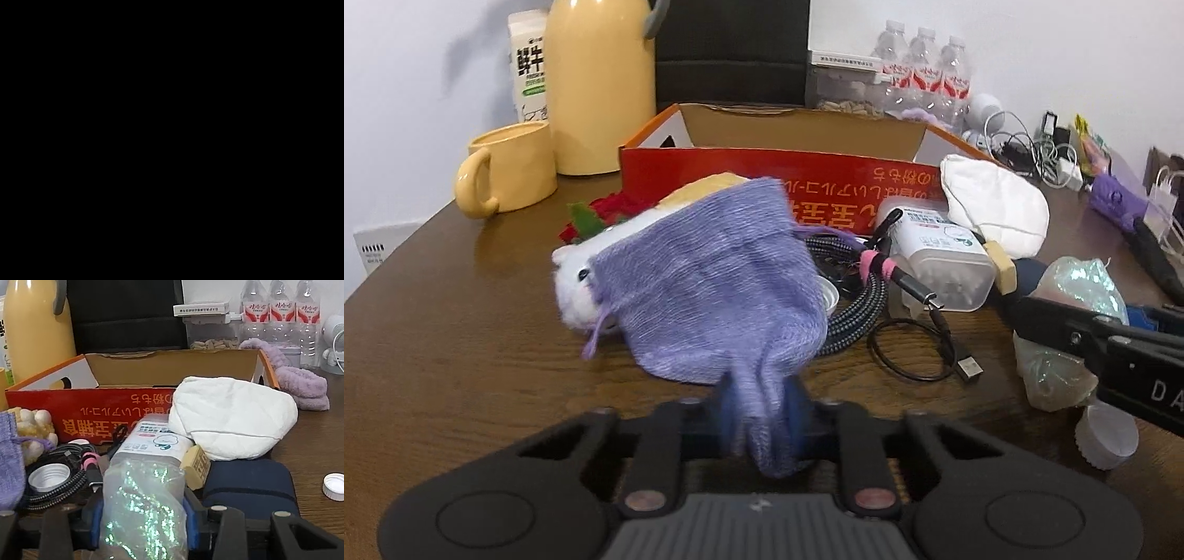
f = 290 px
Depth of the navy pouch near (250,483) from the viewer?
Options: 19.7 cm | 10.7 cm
19.7 cm
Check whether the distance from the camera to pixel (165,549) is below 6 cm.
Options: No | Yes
No
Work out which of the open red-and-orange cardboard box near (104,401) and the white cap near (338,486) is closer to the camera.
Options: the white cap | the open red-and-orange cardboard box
the white cap
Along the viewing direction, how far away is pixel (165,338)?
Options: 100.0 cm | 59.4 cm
59.4 cm
